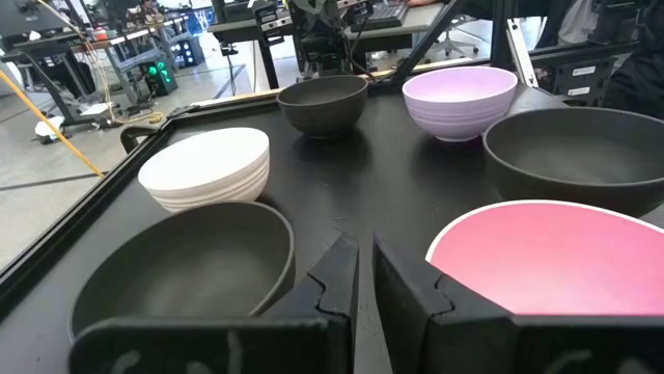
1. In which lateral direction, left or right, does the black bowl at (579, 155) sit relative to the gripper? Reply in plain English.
I'd say right.
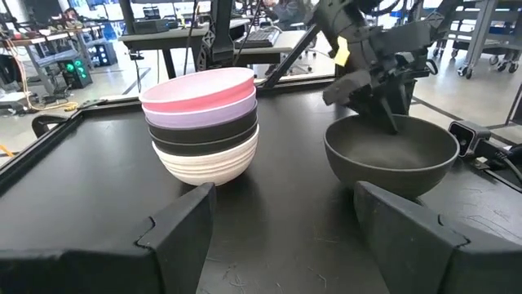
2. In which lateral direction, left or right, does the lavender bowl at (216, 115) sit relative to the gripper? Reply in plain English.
I'd say left.
